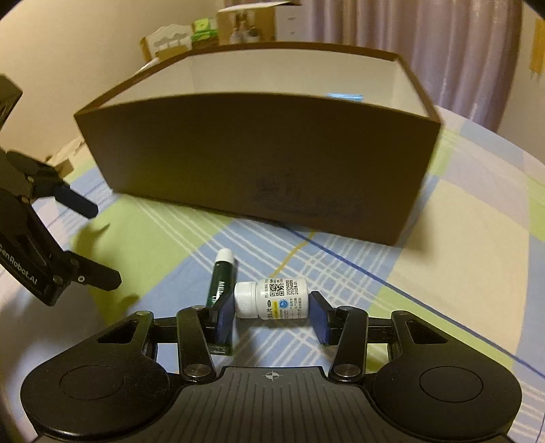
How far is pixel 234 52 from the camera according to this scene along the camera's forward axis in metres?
0.318

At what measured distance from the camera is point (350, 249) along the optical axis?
0.203 m

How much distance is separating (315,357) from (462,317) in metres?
0.122

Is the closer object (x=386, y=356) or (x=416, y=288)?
(x=386, y=356)

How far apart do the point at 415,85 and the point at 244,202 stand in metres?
0.188

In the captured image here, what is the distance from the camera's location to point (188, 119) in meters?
0.165

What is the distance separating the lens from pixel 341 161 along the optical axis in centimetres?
15.5

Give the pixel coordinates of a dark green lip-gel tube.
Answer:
[219, 290]

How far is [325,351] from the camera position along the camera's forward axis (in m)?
0.153

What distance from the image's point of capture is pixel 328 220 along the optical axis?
0.202 m

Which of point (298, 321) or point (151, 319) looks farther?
point (298, 321)

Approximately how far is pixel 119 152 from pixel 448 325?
0.332 metres

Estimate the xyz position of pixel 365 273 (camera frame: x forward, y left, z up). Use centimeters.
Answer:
(18.7, -7.4, -3.0)

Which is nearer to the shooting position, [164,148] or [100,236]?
[164,148]

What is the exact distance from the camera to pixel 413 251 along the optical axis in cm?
19.4

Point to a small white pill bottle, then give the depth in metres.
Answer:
(272, 299), 0.138 metres

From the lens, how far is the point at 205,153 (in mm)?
186

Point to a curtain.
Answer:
(442, 51)

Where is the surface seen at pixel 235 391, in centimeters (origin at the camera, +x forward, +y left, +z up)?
(5.0, 0.8, -3.6)

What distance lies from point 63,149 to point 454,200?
1.729m
